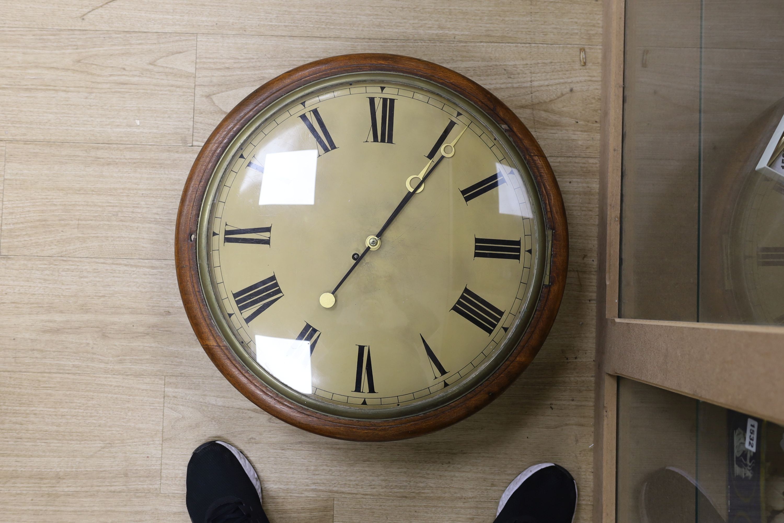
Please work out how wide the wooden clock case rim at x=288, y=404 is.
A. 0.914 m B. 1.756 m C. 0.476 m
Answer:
C
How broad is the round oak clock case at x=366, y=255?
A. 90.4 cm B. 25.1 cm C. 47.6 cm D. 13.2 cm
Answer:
C
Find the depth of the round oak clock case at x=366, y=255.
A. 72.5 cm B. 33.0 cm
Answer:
A
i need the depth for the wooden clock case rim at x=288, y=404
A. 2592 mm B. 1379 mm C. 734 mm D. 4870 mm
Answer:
C
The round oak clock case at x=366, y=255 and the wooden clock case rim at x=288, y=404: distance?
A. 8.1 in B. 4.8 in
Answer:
A
